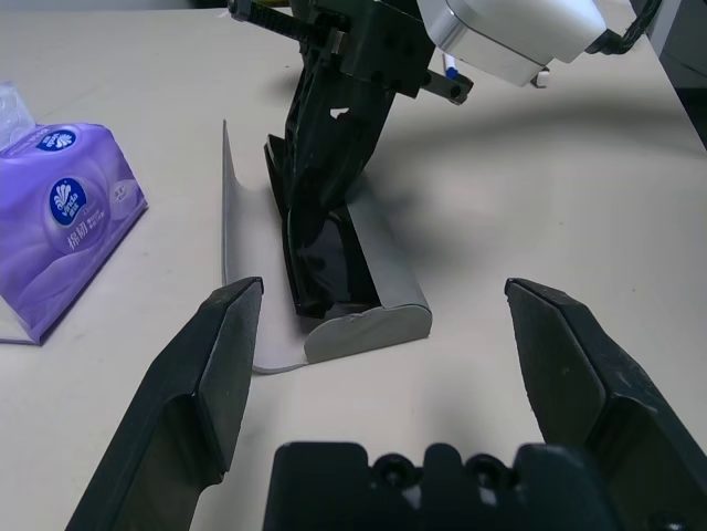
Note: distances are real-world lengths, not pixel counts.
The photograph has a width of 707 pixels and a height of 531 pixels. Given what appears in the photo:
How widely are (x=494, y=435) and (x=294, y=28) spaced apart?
18.4 cm

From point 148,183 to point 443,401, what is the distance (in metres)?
0.27

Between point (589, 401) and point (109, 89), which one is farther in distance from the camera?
point (109, 89)

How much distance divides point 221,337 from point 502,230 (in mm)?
193

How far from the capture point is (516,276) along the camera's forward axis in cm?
22.0

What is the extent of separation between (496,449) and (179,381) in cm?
12.2

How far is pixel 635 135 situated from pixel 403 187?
17.5cm

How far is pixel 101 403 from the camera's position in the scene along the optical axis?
189mm

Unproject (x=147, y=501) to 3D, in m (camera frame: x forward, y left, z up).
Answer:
(0.068, 0.033, -0.037)

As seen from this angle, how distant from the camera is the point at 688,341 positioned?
0.598ft

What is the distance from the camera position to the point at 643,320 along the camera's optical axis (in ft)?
0.63

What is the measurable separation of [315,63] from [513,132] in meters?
0.19

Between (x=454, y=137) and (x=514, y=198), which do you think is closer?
(x=514, y=198)

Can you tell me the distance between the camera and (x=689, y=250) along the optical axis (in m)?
0.22

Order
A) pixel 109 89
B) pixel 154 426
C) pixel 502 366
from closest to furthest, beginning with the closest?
pixel 154 426 → pixel 502 366 → pixel 109 89

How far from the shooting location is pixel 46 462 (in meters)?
0.17

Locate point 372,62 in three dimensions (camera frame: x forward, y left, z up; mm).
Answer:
(182, -7, 85)

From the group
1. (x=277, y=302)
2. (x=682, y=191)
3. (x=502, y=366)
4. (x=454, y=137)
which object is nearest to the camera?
(x=502, y=366)

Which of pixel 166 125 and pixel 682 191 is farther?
pixel 166 125

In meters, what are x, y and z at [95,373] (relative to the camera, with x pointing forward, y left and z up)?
(0.201, 0.121, -0.050)

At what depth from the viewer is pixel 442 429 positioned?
0.541 feet

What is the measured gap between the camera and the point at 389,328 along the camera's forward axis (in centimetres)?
18.8

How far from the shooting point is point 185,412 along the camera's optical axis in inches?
3.15
